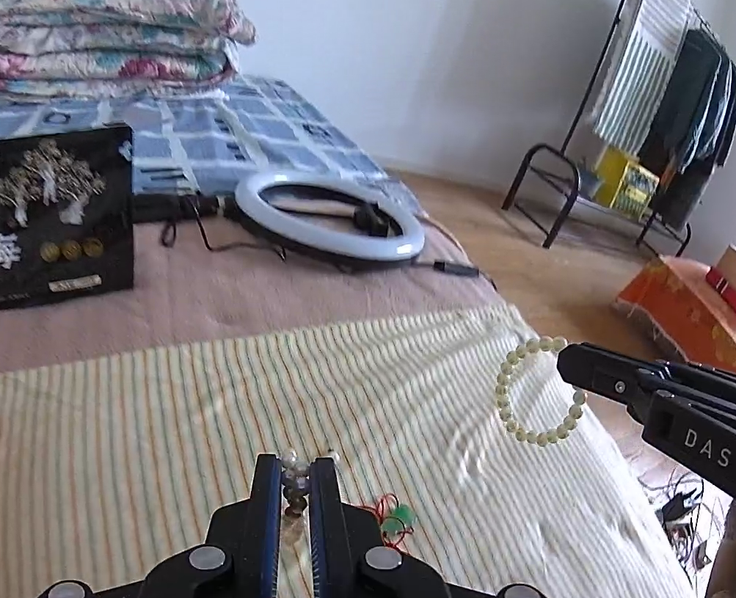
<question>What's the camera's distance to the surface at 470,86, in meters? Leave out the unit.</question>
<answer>1.837</answer>
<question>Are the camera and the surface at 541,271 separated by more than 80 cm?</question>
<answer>yes</answer>
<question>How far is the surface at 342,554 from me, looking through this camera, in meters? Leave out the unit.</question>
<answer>0.077</answer>
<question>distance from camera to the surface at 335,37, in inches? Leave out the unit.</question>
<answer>58.1</answer>
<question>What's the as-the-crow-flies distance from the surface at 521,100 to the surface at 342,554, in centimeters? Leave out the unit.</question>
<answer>229.4</answer>
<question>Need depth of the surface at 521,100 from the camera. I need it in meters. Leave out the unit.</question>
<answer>1.980</answer>
